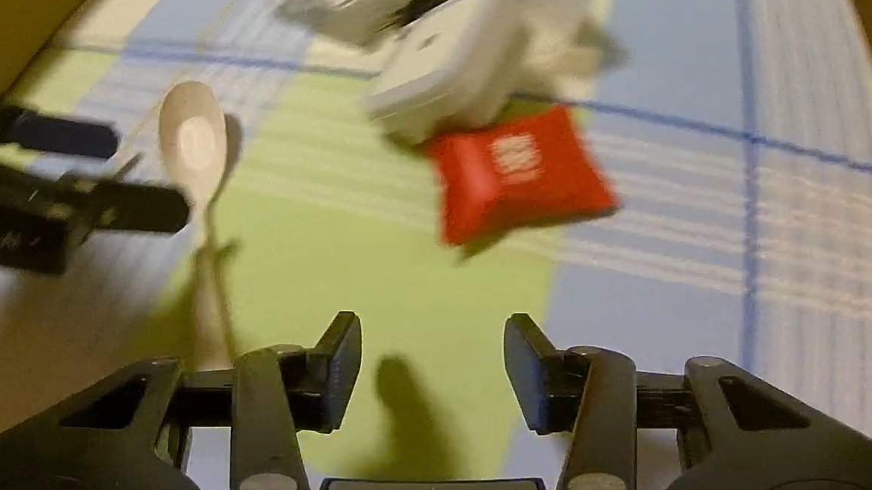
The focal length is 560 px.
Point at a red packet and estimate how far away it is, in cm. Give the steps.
Location: (522, 172)
Opposite edges: (444, 189), (589, 157)
Apparent span = √((589 - 444)² + (189 - 157)²) = 148 px
Actual span ≈ 5.8 cm
Depth = focal length · actual span / apparent span = 560 · 5.8 / 148 = 21.9 cm
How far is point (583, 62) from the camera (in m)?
0.260
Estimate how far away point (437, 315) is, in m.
0.197
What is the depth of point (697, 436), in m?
0.070
